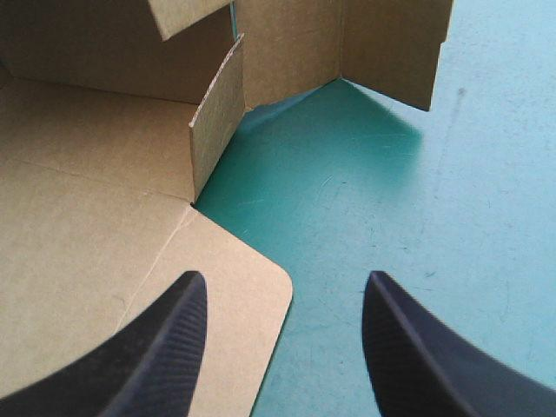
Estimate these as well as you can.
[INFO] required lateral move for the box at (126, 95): left
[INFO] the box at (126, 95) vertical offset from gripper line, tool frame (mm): up: 8
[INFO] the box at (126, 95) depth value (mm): 428
